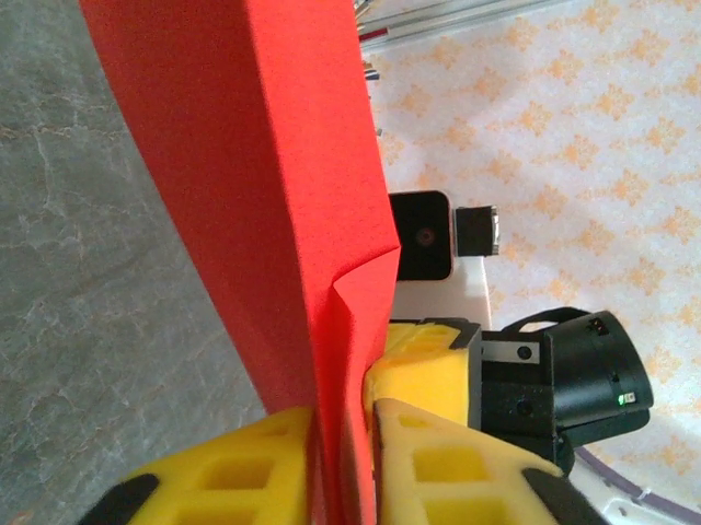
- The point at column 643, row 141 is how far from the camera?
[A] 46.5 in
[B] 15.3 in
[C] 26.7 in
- [C] 26.7 in
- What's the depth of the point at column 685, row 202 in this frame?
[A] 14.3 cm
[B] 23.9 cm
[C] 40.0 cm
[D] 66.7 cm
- [D] 66.7 cm
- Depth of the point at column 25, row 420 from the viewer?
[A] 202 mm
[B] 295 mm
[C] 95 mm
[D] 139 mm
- [A] 202 mm
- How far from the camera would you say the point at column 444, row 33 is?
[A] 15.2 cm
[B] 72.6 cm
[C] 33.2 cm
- [B] 72.6 cm
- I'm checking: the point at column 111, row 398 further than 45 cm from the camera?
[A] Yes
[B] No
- [B] No
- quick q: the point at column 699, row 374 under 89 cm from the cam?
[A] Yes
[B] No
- [A] Yes
